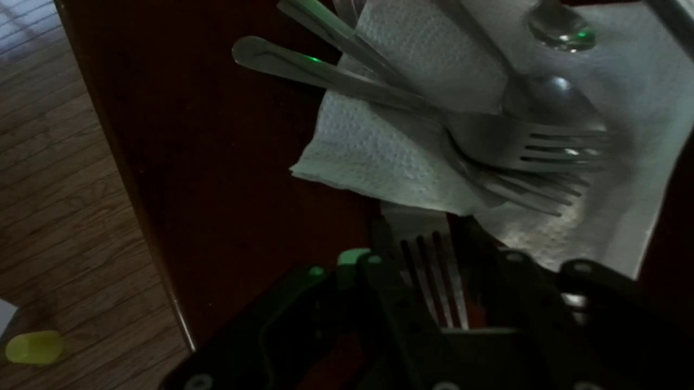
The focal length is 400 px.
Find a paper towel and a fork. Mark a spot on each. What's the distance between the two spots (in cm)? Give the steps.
Paper towel: pixel (372, 155), depth ≈ 18.2 cm
Fork: pixel (512, 144), depth ≈ 17.1 cm
Gap in the image plane ≈ 6.0 cm
Depth gap = 18.2 − 17.1 = 1.1 cm
Straight-line distance = √(gap in the image plane² + depth gap²) = √(6.0² + 1.1²) = 6.1 cm
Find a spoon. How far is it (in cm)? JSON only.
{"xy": [560, 28], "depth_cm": 18.3}
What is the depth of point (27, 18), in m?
1.309
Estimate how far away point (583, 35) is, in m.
0.182
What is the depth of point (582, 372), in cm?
7.3
